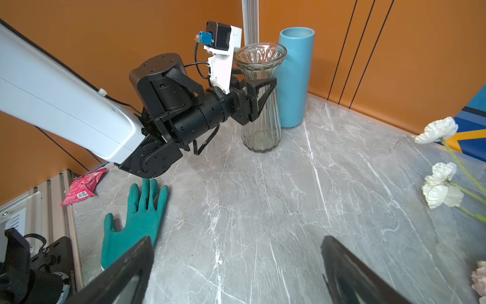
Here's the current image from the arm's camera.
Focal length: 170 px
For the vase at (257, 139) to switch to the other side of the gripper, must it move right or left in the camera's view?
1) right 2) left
2) left
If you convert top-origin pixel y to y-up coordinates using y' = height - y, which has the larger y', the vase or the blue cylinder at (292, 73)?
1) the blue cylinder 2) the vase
1) the blue cylinder
